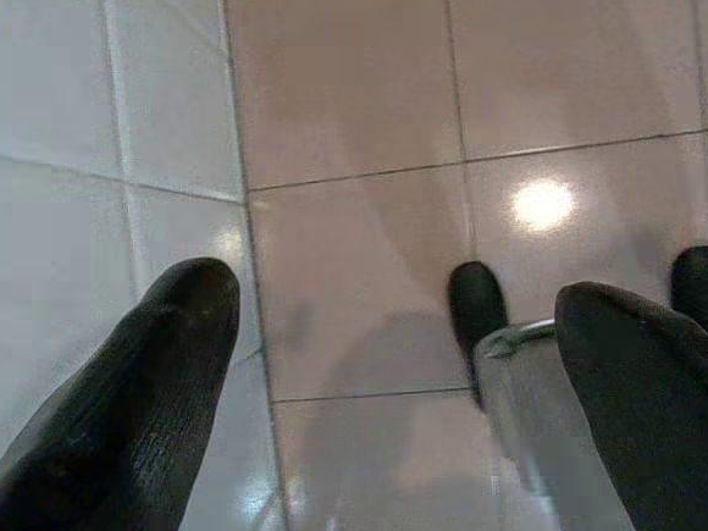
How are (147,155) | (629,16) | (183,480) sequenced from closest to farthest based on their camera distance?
(183,480)
(147,155)
(629,16)

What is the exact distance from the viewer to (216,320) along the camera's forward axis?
0.088 m

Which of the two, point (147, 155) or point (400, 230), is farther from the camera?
point (400, 230)

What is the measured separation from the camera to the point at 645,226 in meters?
0.582

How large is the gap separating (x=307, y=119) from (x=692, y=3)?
0.473 meters

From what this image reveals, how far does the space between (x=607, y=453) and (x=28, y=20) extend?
395mm

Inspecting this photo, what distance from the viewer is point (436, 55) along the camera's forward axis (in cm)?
60.9

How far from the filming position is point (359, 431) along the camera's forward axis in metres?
0.657

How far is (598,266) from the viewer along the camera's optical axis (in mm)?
594

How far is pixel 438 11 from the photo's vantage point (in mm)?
605

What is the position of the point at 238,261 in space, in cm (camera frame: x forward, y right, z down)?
(61.3, -14.0, -0.4)

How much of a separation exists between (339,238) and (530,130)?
0.269 m

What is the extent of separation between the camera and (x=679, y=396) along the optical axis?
0.067m

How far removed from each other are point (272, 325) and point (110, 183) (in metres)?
0.316

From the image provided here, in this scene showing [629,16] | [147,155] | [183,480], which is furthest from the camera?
[629,16]

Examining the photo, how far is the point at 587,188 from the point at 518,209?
3.33 inches

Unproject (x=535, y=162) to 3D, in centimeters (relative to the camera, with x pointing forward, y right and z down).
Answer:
(60.0, 22.0, -12.4)

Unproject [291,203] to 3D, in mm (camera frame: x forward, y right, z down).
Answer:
(649, -81, -80)

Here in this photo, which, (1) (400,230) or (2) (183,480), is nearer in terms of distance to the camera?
(2) (183,480)

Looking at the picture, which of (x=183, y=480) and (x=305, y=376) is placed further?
(x=305, y=376)

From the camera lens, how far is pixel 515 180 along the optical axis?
604 millimetres

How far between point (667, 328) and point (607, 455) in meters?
0.026

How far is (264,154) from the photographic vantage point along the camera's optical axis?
65.0 centimetres
